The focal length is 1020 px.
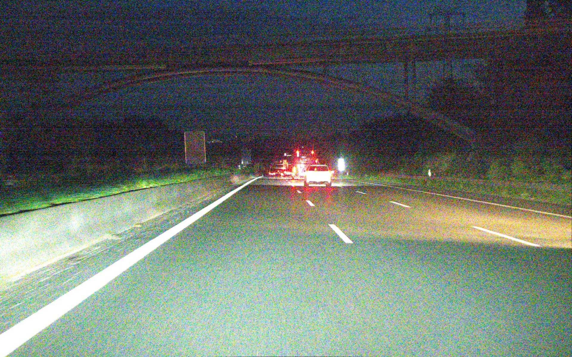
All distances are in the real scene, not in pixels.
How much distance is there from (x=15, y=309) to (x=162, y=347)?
9.09ft

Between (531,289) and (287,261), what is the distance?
436 cm

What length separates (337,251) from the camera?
690 inches

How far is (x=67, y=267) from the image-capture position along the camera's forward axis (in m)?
14.6

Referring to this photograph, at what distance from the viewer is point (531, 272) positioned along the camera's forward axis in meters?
14.5

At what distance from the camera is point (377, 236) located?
21.2m

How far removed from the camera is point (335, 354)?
8.11 m

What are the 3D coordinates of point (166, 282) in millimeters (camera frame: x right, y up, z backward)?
(-1493, -1350, -12915)

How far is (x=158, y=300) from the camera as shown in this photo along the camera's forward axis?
36.7ft

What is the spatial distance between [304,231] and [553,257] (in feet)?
22.8

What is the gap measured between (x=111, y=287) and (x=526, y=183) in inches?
1645

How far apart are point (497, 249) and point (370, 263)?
12.8 ft

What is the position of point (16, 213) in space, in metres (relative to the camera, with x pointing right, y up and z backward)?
(-3.67, -0.53, -14.00)

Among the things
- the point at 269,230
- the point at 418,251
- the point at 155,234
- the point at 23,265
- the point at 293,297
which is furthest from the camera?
the point at 269,230

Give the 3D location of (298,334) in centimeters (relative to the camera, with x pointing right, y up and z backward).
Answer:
(13, -141, -903)

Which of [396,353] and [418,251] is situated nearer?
[396,353]

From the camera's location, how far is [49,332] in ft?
30.1

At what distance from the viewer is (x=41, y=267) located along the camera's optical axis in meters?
13.9

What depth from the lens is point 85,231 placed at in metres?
17.8

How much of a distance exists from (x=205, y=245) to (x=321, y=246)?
2.13 m

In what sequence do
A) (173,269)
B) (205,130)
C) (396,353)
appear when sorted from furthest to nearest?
(205,130) > (173,269) > (396,353)

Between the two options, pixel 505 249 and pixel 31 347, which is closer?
pixel 31 347

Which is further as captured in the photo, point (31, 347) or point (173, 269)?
point (173, 269)
